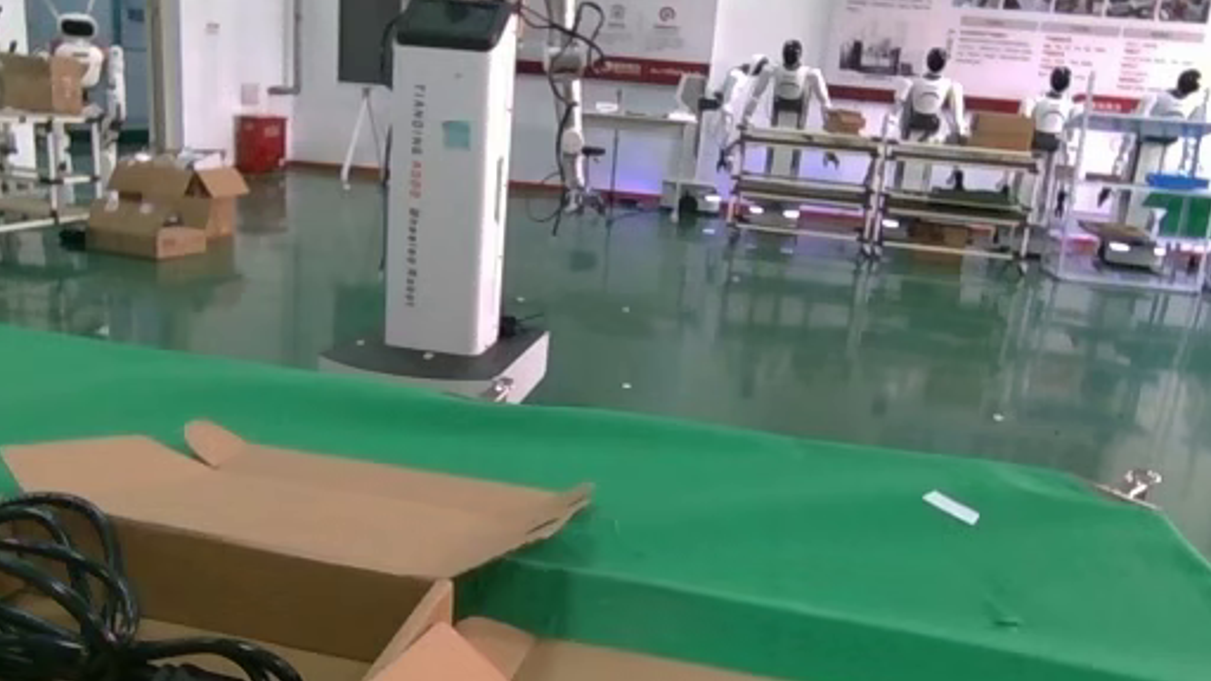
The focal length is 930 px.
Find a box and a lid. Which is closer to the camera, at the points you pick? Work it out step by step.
Box: at (992, 131), depth ≈ 559.8 cm
Lid: at (377, 516), depth ≈ 56.6 cm
Compare the depths: 56.6 < 559.8
Closer to the camera: lid
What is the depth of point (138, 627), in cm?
42.1
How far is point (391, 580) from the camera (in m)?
0.444
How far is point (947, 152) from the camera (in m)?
5.562
